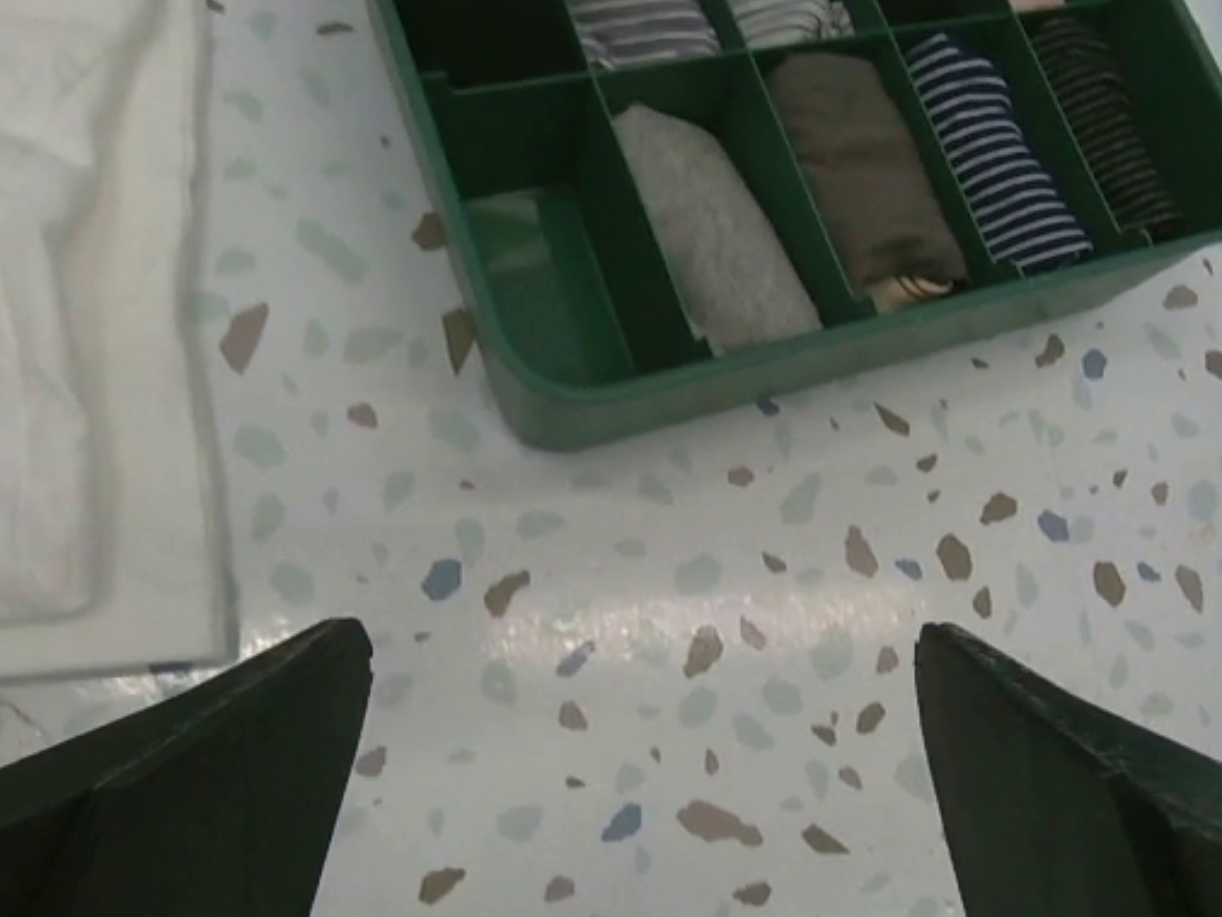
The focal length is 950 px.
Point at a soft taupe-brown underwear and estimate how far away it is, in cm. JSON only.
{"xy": [872, 175], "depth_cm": 33.6}
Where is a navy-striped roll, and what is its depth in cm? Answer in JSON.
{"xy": [993, 146], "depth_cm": 35.8}
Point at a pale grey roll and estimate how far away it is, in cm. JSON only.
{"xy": [715, 218], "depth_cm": 33.3}
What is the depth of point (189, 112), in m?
0.34
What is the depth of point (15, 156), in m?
0.31
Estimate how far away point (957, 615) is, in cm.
36.9
